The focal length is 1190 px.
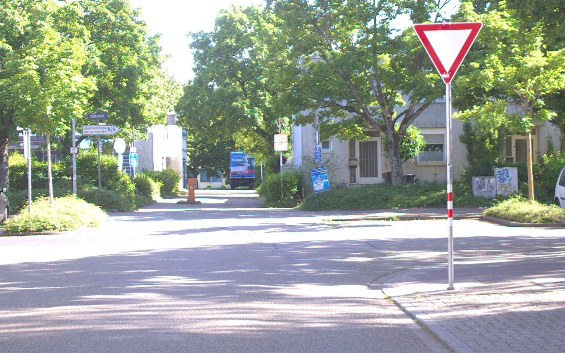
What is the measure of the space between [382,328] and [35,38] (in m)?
29.7

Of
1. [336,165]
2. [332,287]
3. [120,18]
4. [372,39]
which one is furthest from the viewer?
[336,165]

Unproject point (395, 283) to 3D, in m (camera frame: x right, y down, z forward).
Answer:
(1.55, 1.46, 16.42)

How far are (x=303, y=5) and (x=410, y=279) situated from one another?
1040 inches

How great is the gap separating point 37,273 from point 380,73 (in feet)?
87.9

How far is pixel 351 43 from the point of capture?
154ft

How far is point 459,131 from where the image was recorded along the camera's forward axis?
52143 mm

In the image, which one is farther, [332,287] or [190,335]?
[332,287]

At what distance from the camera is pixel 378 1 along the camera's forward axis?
41.1 m

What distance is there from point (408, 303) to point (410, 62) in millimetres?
31808

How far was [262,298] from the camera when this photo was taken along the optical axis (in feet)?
45.9

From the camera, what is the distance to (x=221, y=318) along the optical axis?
488 inches

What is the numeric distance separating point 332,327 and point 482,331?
149 centimetres

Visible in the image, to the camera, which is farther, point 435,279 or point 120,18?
point 120,18

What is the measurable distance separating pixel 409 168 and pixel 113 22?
11.8 meters

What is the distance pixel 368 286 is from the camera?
51.0 ft

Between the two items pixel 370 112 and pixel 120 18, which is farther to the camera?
pixel 370 112

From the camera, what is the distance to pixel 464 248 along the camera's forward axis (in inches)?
899

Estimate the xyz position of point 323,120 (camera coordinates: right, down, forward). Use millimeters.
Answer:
(1760, -2406, 51910)

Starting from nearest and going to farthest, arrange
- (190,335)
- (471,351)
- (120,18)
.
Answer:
(471,351) < (190,335) < (120,18)

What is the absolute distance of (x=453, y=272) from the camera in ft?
58.5

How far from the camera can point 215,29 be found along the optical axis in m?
76.5

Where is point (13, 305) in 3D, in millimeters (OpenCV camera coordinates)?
(-3145, 1503, 13883)
